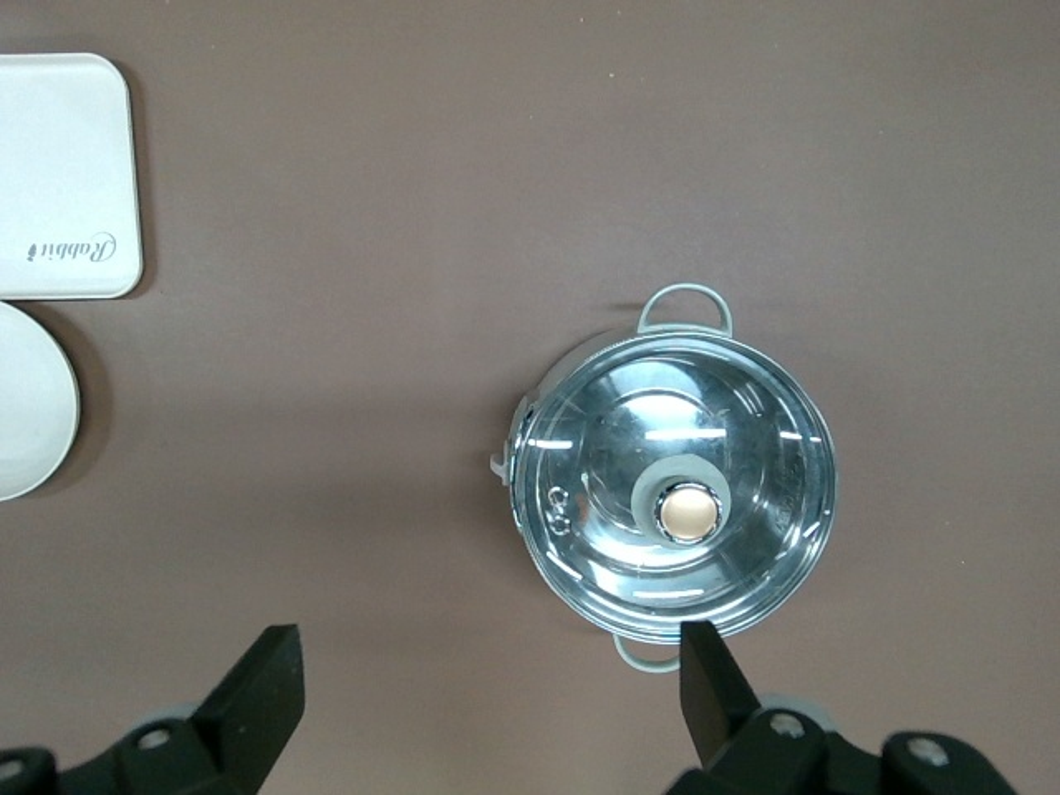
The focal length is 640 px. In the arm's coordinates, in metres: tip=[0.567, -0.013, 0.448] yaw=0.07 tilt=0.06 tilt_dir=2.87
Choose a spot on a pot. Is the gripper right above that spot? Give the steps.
Pot: pixel (671, 497)
Spot straight below the gripper: (540, 436)
Offset right in the picture ≈ 0.091 m
Offset up in the picture ≈ -0.034 m
Picture right, in the arm's axes = (cos(yaw), sin(yaw)) = (cos(0.07), sin(0.07)) = (0.998, 0.070)
Picture up, in the arm's axes = (-sin(yaw), cos(yaw)) = (-0.070, 0.998)
Move = offset right · picture right + offset up · picture up = 0.091 · (0.998, 0.070) + (-0.034) · (-0.070, 0.998) = (0.093, -0.028) m
New position = tip + move = (0.567, -0.013) + (0.093, -0.028) = (0.660, -0.041) m
Length of the move = √(0.093² + (-0.028)²) = 0.097 m
Lined up (within 0.02 m)? 0.097 ≥ 0.02, so no
